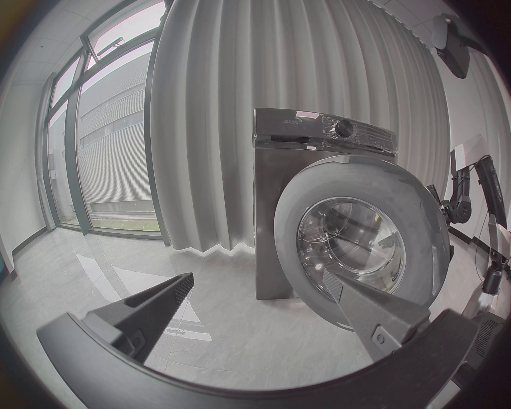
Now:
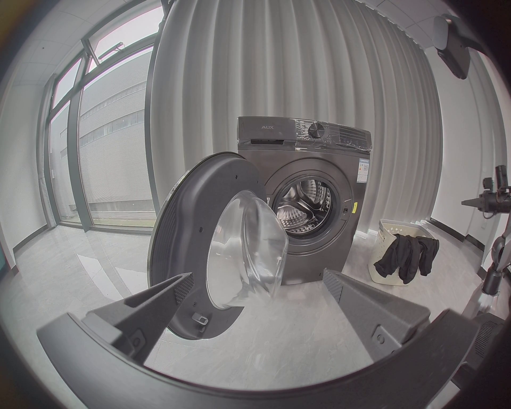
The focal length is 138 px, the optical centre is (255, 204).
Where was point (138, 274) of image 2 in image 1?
[140, 283]
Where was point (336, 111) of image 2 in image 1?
[351, 110]
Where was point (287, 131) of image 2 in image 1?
[312, 128]
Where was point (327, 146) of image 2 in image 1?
[355, 147]
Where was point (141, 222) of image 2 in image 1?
[142, 224]
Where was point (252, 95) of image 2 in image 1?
[262, 90]
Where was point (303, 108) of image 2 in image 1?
[318, 105]
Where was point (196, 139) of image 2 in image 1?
[201, 137]
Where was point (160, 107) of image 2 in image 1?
[161, 103]
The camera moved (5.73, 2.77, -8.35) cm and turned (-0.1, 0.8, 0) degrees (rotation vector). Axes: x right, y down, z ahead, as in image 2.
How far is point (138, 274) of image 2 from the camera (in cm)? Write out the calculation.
In image 1: (140, 283)
Lens distortion: too large to triangulate
Estimated depth ~ 72.8 cm
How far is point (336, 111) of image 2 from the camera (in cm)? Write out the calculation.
In image 1: (351, 110)
Lens distortion: too large to triangulate
Estimated depth ~ 82.1 cm
